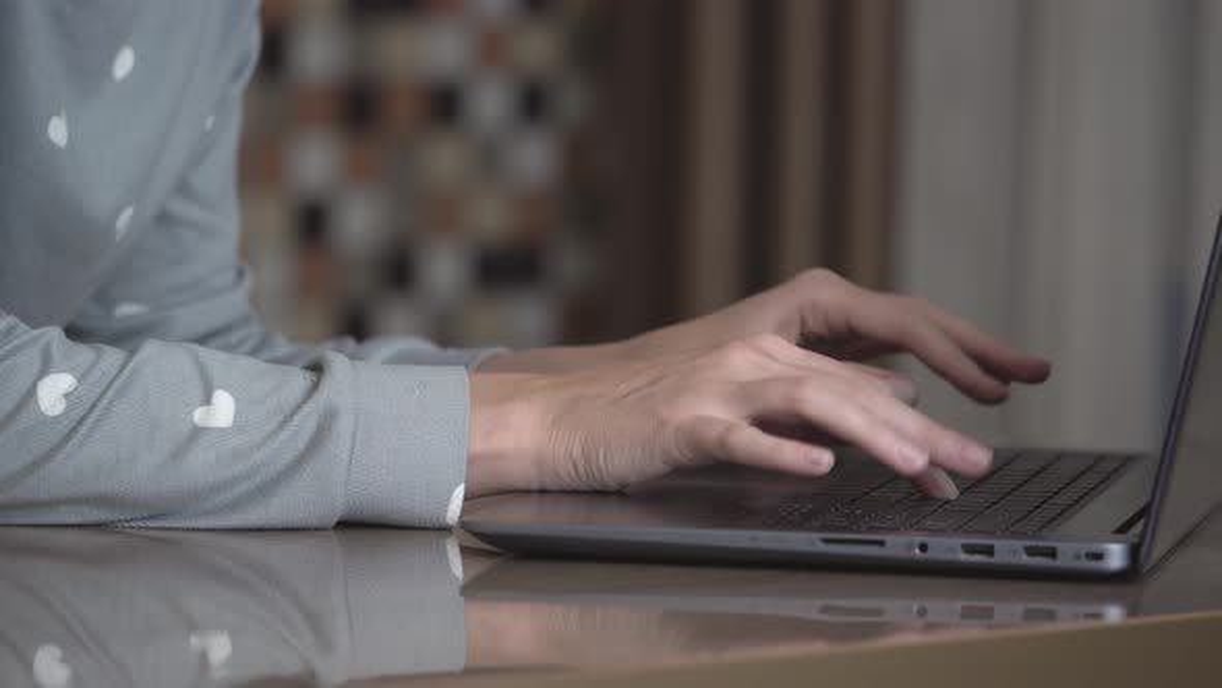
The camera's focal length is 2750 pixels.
[request] Let me know the depth of the laptop keyboard.
[reply] around 103.2 cm
[request] Let me know the depth of pixel column 585, row 423.
[reply] around 106.9 cm
[request] Let me know the depth of the sleeve cuff at column 409, row 444.
[reply] around 106.0 cm
[request] Let me know the depth of pixel column 978, row 353.
[reply] around 125.4 cm
[request] Let me know the depth of pixel column 75, row 425.
[reply] around 105.5 cm
